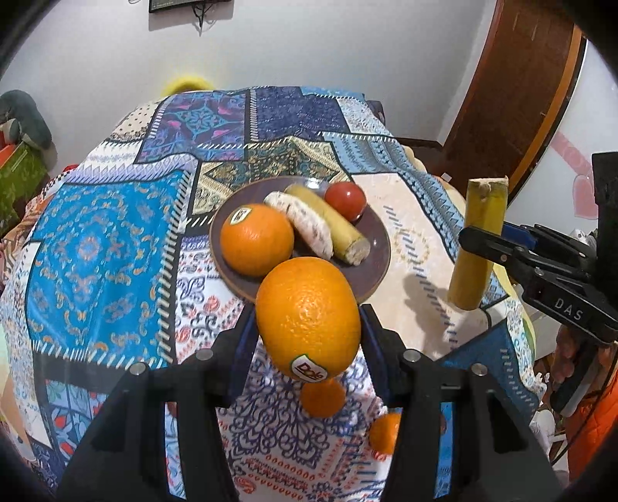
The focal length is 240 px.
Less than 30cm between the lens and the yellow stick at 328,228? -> yes
